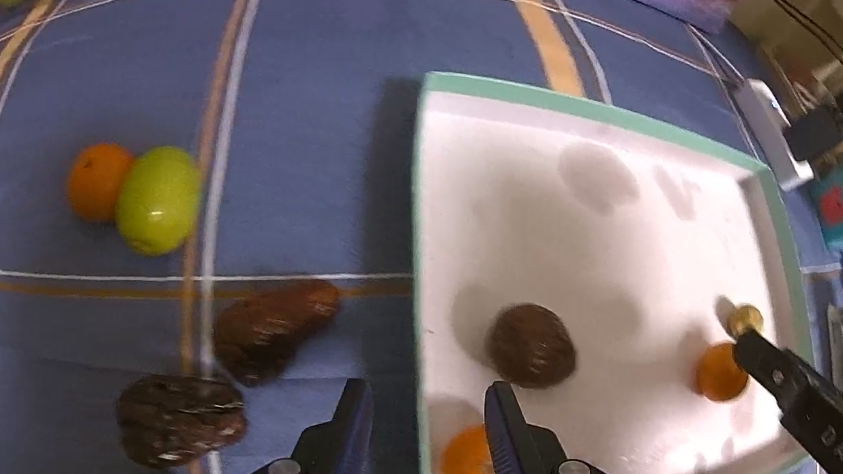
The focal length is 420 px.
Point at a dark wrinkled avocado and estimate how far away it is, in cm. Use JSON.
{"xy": [532, 352], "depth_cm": 15.8}
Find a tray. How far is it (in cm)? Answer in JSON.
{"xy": [619, 220], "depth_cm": 22.1}
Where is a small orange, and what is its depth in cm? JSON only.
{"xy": [96, 176], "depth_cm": 14.3}
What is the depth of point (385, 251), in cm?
18.9
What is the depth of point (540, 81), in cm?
23.5
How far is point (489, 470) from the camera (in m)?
0.140
